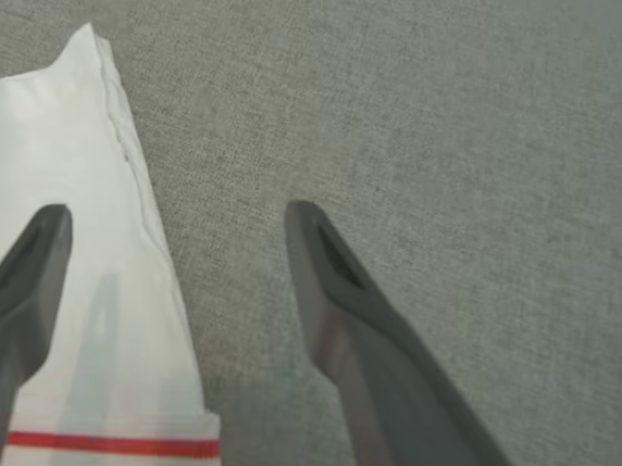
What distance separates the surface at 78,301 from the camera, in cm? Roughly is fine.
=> 14 centimeters.
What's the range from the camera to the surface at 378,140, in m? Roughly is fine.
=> 0.18 meters.
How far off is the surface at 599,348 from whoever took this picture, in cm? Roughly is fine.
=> 19 centimeters.
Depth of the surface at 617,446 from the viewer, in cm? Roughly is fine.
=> 18 centimeters.
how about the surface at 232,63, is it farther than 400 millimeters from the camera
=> No.
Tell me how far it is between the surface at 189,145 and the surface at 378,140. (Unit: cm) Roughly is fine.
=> 6 centimeters.
